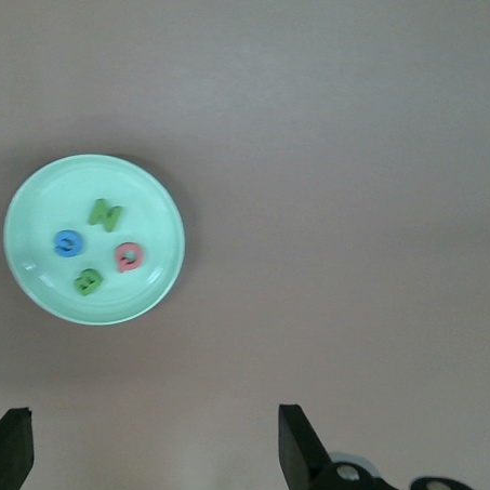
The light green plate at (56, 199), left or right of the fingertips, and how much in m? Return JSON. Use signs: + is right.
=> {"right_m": -0.128}
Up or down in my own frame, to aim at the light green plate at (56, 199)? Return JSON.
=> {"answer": "up"}
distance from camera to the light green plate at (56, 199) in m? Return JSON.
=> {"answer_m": 0.471}
